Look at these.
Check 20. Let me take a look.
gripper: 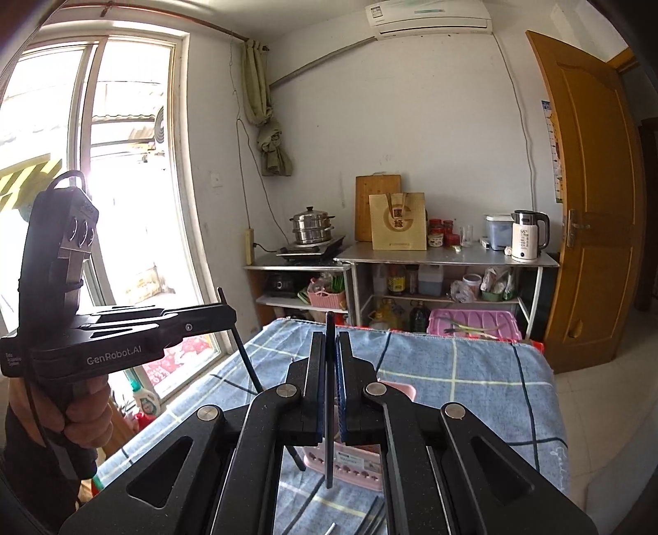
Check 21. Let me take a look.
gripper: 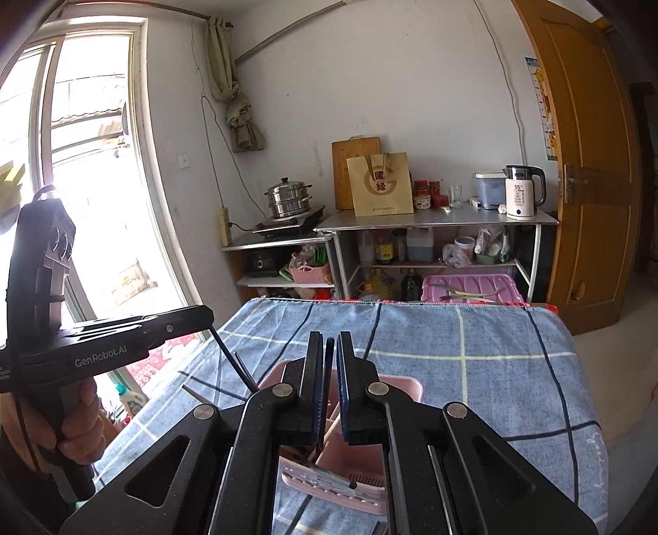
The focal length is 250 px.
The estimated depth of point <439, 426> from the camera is 6.2 cm.
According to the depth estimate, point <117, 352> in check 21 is 9.1 cm from the camera.
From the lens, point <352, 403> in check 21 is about 7.4 cm away.
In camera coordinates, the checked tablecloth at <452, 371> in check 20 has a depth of 46.9 cm.
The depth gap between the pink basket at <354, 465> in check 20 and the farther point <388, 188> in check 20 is 125.9 cm.
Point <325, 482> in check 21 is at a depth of 17.4 cm.
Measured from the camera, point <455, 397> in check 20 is 39.7 cm away.
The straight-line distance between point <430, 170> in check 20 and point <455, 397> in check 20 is 140.3 cm.
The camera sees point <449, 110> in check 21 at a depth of 110.3 cm.
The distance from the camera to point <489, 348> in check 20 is 49.7 cm.
